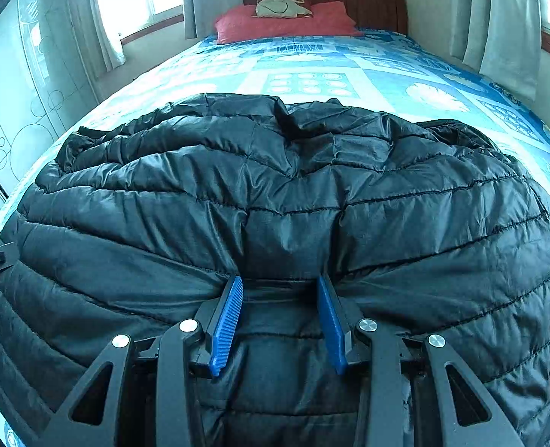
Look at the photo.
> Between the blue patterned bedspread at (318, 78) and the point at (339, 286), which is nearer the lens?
The point at (339, 286) is in front.
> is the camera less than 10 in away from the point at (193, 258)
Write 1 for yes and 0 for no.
1
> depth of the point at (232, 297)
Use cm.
It's 10 cm away.
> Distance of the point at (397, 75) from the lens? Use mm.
Its depth is about 385 mm.
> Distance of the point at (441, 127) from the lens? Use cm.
16 cm or so.
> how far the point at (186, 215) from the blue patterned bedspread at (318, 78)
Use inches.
It's about 15 in.
